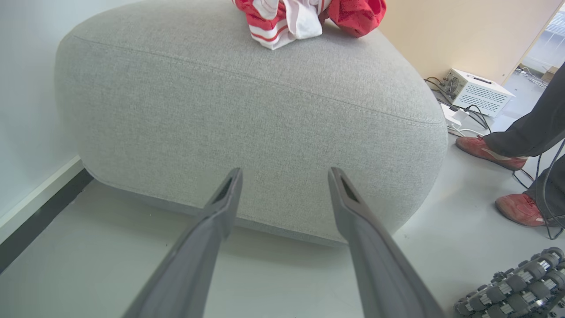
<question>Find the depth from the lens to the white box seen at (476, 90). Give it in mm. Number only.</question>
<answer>1101</answer>
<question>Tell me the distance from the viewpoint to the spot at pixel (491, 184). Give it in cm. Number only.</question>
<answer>71.2</answer>
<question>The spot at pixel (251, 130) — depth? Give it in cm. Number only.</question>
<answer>24.5</answer>
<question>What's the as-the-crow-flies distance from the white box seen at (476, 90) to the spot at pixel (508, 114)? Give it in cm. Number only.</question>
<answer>39.7</answer>
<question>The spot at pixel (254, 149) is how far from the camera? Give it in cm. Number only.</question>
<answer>25.3</answer>
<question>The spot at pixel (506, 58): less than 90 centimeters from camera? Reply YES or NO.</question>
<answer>NO</answer>
